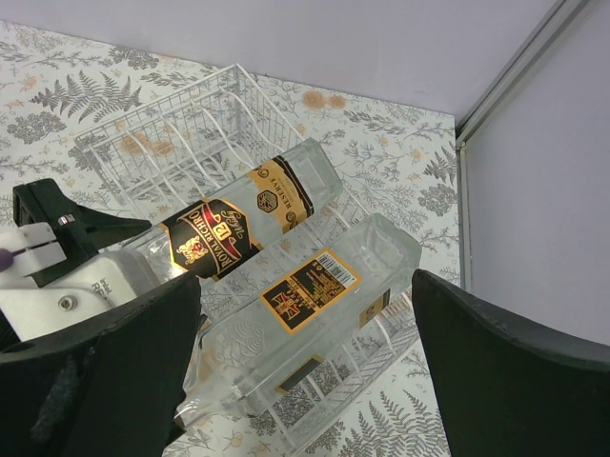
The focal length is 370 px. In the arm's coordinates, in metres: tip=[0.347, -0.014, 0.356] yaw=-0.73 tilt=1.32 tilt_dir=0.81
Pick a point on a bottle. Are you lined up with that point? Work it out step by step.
Bottle: pixel (257, 352)
Going straight down, the gripper lands at: (279, 341)
Error right in the picture ≈ -0.016 m
Error up in the picture ≈ -0.008 m
Picture right, in the arm's axes = (cos(yaw), sin(yaw)) = (cos(-0.73), sin(-0.73)) = (0.745, -0.667)
Picture up, in the arm's axes = (-sin(yaw), cos(yaw)) = (0.667, 0.745)
Move = error right × picture right + error up × picture up = -0.016 × (0.745, -0.667) + (-0.008) × (0.667, 0.745) = (-0.017, 0.005) m
Target = tip + move = (0.347, -0.014) + (-0.017, 0.005) = (0.330, -0.009) m
Length of the move = √((-0.017)² + 0.005²) = 0.018 m
Lined up (within 0.02 m)? 0.018 < 0.02, so yes
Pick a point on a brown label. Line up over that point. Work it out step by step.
Brown label: pixel (282, 195)
Going straight down, the gripper lands at: (279, 341)
Error right in the picture ≈ -0.001 m
Error up in the picture ≈ 0.124 m
Picture right, in the arm's axes = (cos(yaw), sin(yaw)) = (cos(-0.73), sin(-0.73)) = (0.745, -0.667)
Picture up, in the arm's axes = (-sin(yaw), cos(yaw)) = (0.667, 0.745)
Move = error right × picture right + error up × picture up = -0.001 × (0.745, -0.667) + 0.124 × (0.667, 0.745) = (0.082, 0.093) m
Target = tip + move = (0.347, -0.014) + (0.082, 0.093) = (0.429, 0.079) m
Length of the move = √(0.082² + 0.093²) = 0.124 m
Lined up already (within 0.02 m)? 0.124 ≥ 0.02, so no
